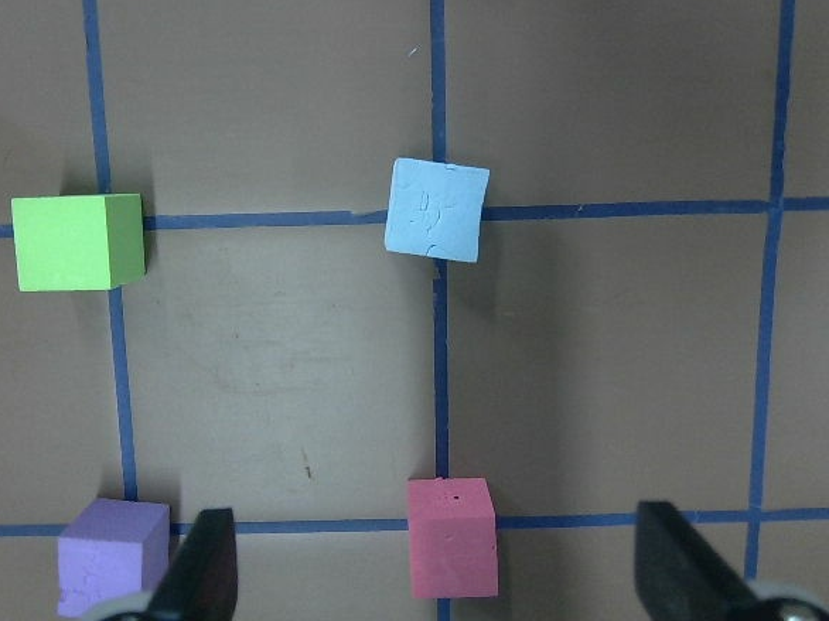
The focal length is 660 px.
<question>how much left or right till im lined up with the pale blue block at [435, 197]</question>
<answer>2.0 cm to the right</answer>
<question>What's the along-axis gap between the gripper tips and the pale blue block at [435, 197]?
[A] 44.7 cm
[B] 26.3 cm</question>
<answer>[B] 26.3 cm</answer>
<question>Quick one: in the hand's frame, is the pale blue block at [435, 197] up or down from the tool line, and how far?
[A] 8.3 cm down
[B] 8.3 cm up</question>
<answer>[B] 8.3 cm up</answer>
